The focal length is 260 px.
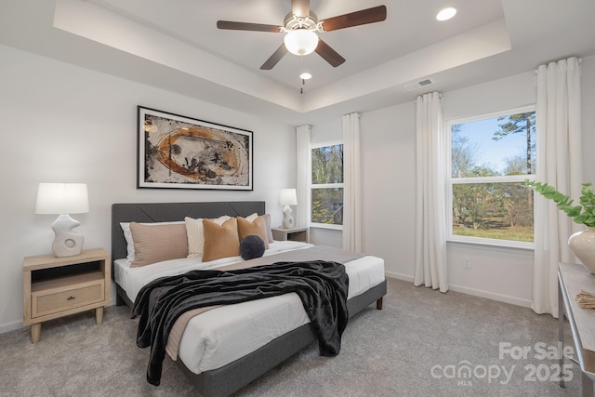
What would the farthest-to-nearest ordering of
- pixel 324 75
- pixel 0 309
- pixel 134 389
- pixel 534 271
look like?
pixel 324 75, pixel 534 271, pixel 0 309, pixel 134 389

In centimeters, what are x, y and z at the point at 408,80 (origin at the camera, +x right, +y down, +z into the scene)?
(131, -139, 310)

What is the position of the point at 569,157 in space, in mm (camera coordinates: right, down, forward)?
(2676, -403, 2594)

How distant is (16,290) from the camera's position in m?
2.44

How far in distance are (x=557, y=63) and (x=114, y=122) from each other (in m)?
4.68

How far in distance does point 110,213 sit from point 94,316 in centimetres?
106

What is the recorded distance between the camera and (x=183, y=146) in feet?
11.4

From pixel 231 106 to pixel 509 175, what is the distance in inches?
148

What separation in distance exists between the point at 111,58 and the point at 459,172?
13.7ft

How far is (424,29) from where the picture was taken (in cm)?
262

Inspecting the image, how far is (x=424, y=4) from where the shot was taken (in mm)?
2277

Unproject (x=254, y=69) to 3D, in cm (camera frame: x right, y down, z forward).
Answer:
(-57, -170, 346)

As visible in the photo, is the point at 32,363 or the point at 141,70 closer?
the point at 32,363

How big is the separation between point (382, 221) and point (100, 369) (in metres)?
3.61

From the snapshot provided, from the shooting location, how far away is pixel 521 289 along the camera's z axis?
116 inches

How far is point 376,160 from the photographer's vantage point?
4.14m

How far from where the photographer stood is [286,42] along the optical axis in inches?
80.0

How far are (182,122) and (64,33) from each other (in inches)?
55.1

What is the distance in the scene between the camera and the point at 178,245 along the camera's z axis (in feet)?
9.38

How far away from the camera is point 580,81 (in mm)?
2609

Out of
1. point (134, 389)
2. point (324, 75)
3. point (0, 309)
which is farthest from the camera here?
point (324, 75)

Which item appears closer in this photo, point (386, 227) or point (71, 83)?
point (71, 83)

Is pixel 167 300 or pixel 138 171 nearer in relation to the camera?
pixel 167 300
